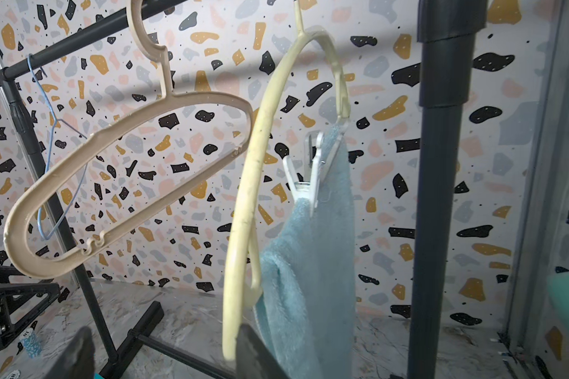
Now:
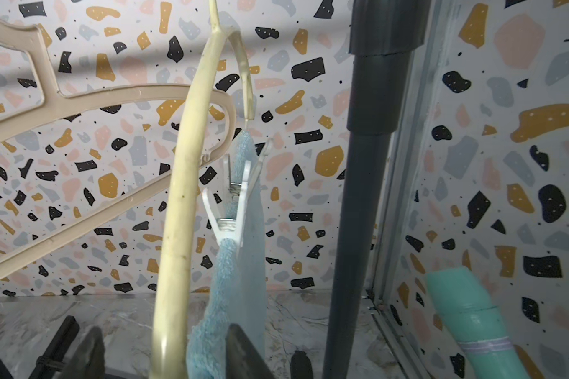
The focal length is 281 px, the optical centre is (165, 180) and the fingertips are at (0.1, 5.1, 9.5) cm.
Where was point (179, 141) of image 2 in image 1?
[261, 105]
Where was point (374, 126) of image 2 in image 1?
[444, 99]
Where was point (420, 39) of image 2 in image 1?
[479, 23]
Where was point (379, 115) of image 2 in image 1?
[448, 90]
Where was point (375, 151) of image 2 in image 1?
[447, 121]
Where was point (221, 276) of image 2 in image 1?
[293, 218]
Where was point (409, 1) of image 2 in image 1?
out of view
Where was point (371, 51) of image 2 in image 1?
[434, 37]
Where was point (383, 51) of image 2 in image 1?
[443, 36]
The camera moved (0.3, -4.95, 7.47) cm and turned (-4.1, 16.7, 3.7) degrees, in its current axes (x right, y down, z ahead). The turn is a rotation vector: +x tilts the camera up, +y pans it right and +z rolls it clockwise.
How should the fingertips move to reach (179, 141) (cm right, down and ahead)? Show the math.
Match in image 1: (261, 105)
Lens distortion: small, but non-square pixels can throw off triangulation
Depth: about 10.6 cm
Right of the camera = (x - centre x) * depth / focal length = (179 - 165) * 10.6 / 281 = 0.5 cm
Down from the camera = (y - centre y) * depth / focal length = (141 - 180) * 10.6 / 281 = -1.5 cm
From the fingertips = (right, down, depth) - fingertips = (0.5, -1.5, 10.6) - (0.1, 5.1, 9.5) = (0.4, -6.6, 1.1) cm
Would closing now pinch that exact spot? no
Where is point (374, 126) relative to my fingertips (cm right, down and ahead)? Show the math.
Match in image 1: (444, 99)
Lens distortion: small
With the camera's turn undone = (444, 99) rotated by (4.1, -16.7, -3.7) degrees = (314, 83)
Parallax in x = 314 - 374 = -60 px
Pixels from centre = 314 - 165 = 149 px
Depth = (focal length * move right - pixels from centre * move ahead) / parallax = (281 * 0.3 - 149 * 7.47) / (-60) = (84.3 - 1113.03) / (-60) = -1028.73 / (-60) = 17.1 cm
Right of the camera: about 12.8 cm
Down from the camera: about -3.1 cm
From the fingertips = (right, down, depth) - fingertips = (12.8, -3.1, 17.1) - (0.1, 5.1, 9.5) = (12.7, -8.2, 7.6) cm
Would closing now pinch that exact spot? no
